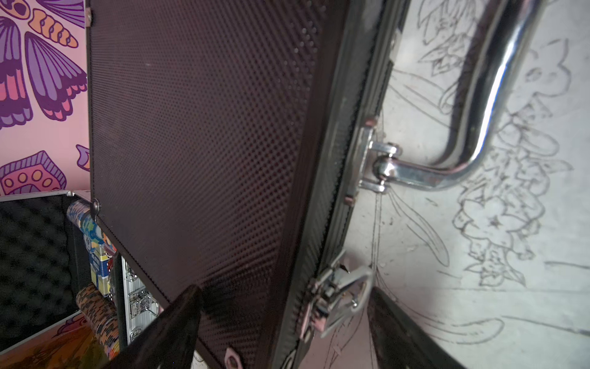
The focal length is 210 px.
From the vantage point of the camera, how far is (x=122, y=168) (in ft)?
0.46

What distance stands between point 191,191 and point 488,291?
134mm

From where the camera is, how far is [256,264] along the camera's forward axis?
0.254 ft

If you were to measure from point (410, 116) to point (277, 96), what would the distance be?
6.8cm

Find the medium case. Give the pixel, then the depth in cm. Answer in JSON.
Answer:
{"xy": [197, 143], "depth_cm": 9.0}

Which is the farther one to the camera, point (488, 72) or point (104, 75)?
point (104, 75)

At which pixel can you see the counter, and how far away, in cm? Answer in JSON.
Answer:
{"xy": [478, 287], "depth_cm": 8.8}

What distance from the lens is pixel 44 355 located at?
0.35 metres

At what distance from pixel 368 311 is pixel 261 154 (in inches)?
3.37

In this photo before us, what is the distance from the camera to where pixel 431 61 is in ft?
0.29

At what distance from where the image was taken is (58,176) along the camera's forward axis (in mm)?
374

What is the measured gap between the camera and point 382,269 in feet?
0.35

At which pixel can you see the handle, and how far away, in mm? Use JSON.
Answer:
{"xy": [478, 112], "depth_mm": 80}

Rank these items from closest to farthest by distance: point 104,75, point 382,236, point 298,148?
point 298,148 → point 382,236 → point 104,75

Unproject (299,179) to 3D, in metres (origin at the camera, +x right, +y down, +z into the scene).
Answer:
(0.005, 0.000, 0.065)

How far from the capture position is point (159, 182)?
0.367 feet

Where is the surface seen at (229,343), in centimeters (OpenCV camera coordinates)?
(-2.4, 6.5, 8.8)

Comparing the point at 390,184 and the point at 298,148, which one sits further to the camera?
the point at 390,184

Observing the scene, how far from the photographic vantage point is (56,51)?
0.34m

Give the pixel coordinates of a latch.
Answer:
(338,294)

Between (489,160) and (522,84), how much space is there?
0.090 ft
